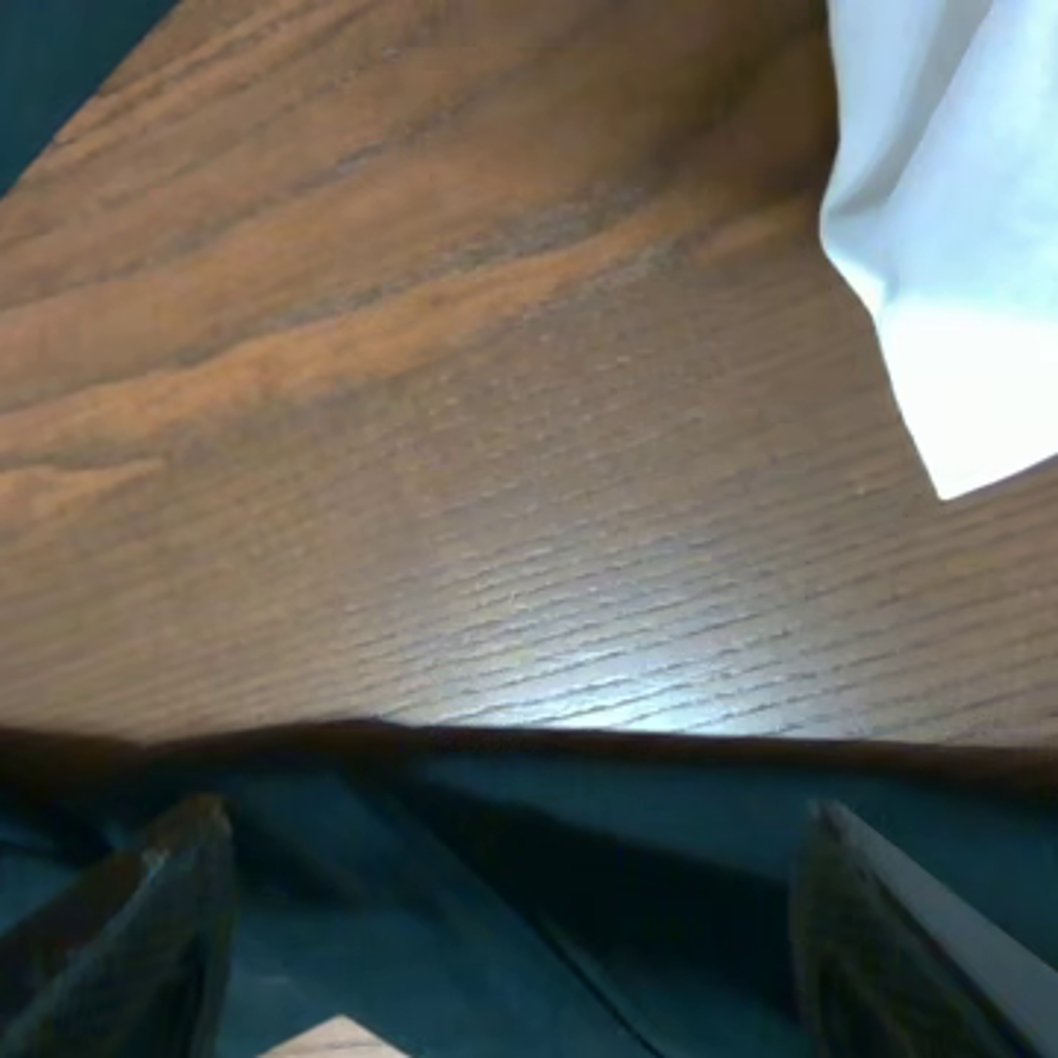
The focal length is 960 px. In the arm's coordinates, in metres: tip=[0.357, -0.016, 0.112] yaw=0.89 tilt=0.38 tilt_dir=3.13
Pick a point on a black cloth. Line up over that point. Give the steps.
Black cloth: at (512, 900)
Spot straight below the gripper: (650, 612)
Gap right in the picture ≈ -0.030 m
Gap up in the picture ≈ -0.071 m
Picture right, in the arm's axes = (cos(yaw), sin(yaw)) = (cos(0.89), sin(0.89)) = (0.629, 0.777)
Picture up, in the arm's axes = (-sin(yaw), cos(yaw)) = (-0.777, 0.629)
Move = gap right · picture right + gap up · picture up = -0.030 · (0.629, 0.777) + (-0.071) · (-0.777, 0.629) = (0.036, -0.068) m
Goal = tip + move = (0.357, -0.016) + (0.036, -0.068) = (0.393, -0.084) m
Length of the move = √(0.036² + (-0.068)²) = 0.077 m
Lined up already (within 0.02 m)? 0.077 ≥ 0.02, so no
